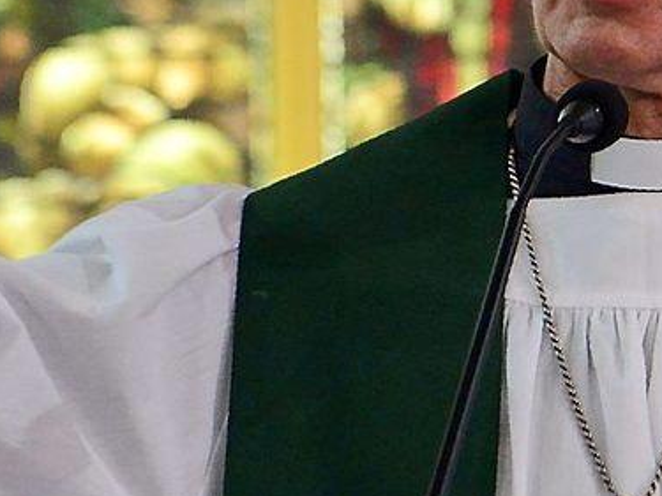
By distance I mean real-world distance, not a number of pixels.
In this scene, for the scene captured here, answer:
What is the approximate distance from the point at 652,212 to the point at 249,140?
5.96 meters

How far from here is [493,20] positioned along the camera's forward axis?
12378 millimetres

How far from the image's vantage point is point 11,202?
1179 centimetres

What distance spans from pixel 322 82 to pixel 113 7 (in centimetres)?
51

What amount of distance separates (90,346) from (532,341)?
0.56 meters

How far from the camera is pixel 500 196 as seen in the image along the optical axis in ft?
20.3

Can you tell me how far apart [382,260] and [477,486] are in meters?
0.49

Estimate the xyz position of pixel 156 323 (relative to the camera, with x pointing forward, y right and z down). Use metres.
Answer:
(5.72, -0.19, 0.08)

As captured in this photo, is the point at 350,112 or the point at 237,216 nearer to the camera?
the point at 237,216

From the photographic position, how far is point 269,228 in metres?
6.03

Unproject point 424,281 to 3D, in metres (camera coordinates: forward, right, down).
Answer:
(6.06, 0.11, 0.04)

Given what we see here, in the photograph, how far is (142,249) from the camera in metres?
5.78

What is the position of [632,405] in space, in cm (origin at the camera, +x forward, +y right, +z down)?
(575, 33, 17)

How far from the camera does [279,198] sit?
6.11 meters

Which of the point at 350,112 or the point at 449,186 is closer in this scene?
the point at 449,186

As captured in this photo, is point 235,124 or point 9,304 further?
point 235,124

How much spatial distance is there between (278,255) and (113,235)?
25 centimetres

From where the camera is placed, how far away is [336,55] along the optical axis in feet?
39.9

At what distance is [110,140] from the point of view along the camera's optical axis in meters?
12.0

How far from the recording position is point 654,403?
19.0ft

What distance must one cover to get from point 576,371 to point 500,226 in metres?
0.36
